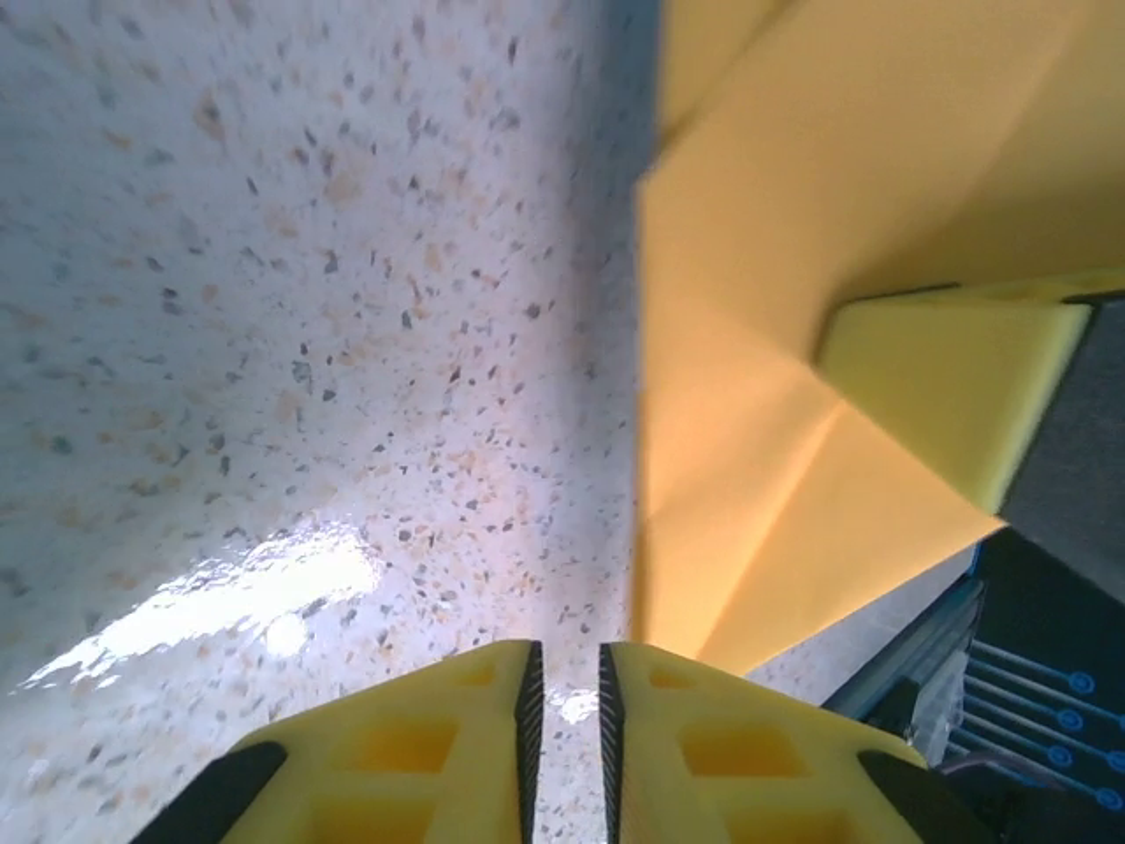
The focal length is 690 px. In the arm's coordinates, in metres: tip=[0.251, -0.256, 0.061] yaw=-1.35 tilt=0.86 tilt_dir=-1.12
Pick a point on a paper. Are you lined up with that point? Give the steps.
Paper: at (856, 159)
Where the gripper would land, going straight down: (369, 555)
Offset right in the image ~ 0.069 m
Offset up in the image ~ 0.069 m
Image right, in the arm's axes = (cos(yaw), sin(yaw)) = (cos(-1.35), sin(-1.35)) = (0.219, -0.976)
Image up, in the arm's axes = (-sin(yaw), cos(yaw)) = (0.976, 0.219)
Move = offset right * image right + offset up * image up = 0.069 * (0.219, -0.976) + 0.069 * (0.976, 0.219) = (0.082, -0.052) m
New position = tip + move = (0.251, -0.256) + (0.082, -0.052) = (0.333, -0.308) m
Length of the move = sqrt(0.082**2 + (-0.052)**2) = 0.097 m
Lined up (within 0.02 m)? 0.097 >= 0.02, so no
